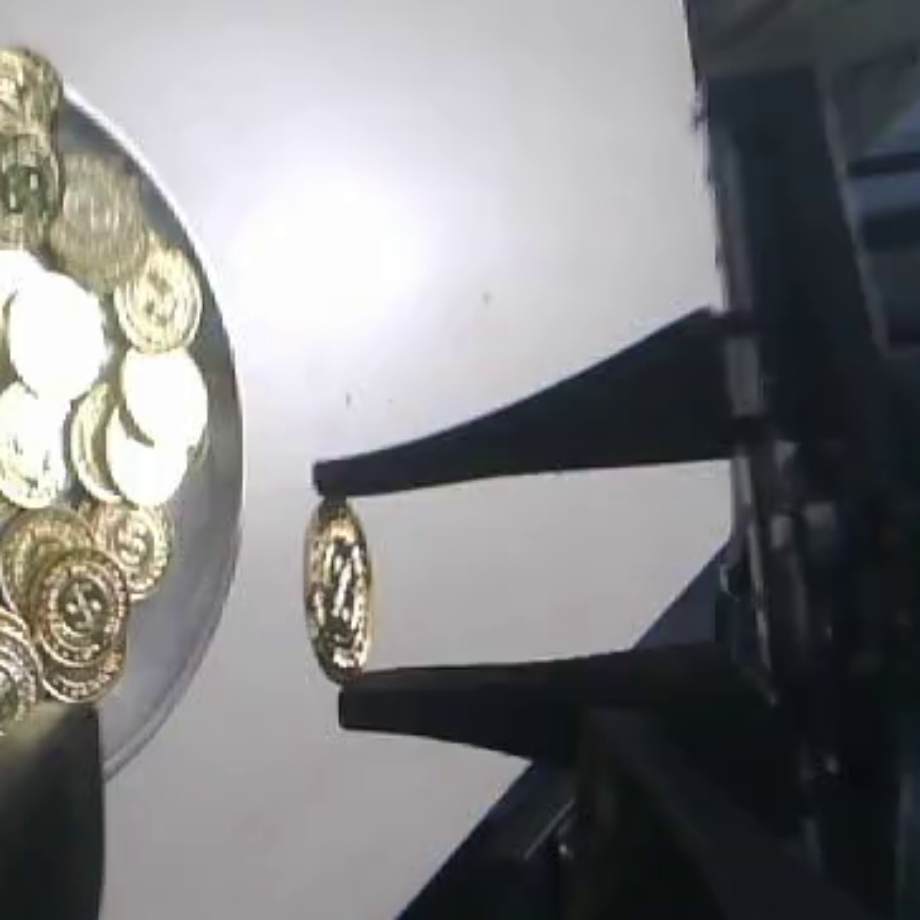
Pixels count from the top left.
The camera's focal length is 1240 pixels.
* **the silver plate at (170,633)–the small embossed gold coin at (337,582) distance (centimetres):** 15
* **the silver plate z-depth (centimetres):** 37
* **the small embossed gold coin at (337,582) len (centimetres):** 3
